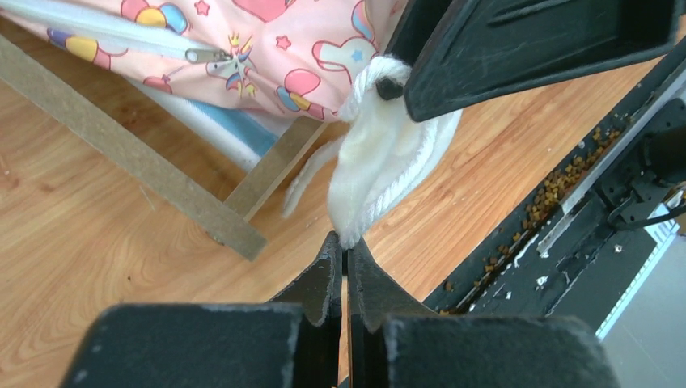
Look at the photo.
Query: When you look at this picture and think about how far things are from the camera, which would you say is nearer, point 512,50 or point 514,177? Use a full sentence.
Result: Of point 512,50 and point 514,177, the camera is closer to point 512,50.
Query: Depth-wise, point 57,246 or point 421,227: which comes first? Use a full sentence.
Result: Weighing point 57,246 against point 421,227 for camera distance, the nearer is point 57,246.
Query: Looking at this photo, what's the depth of point 22,316 in m? Use a full sentence.
Result: Point 22,316 lies at roughly 0.234m from the camera.
Query: Please tell me the depth of point 263,276 as seen from the camera. Use m. Use a full sentence.
Result: The distance between the lens and point 263,276 is 0.281m.
Query: I'd like to know the distance between point 512,50 and point 421,227. Use m. Use a full sentence.
Result: The distance of point 512,50 from point 421,227 is about 0.230m.
